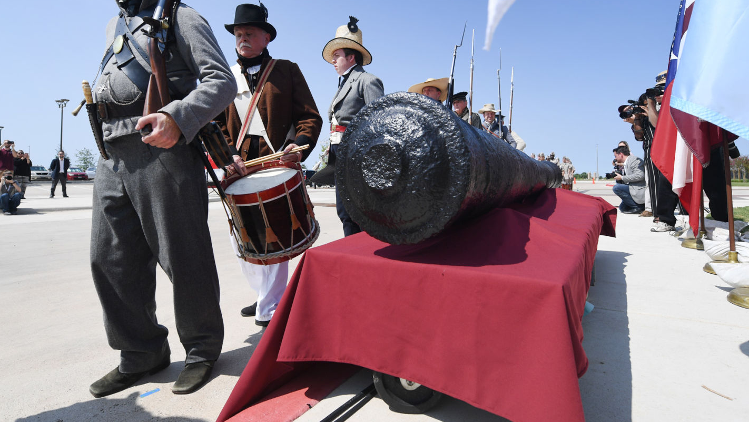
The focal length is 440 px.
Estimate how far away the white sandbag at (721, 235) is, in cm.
406.4
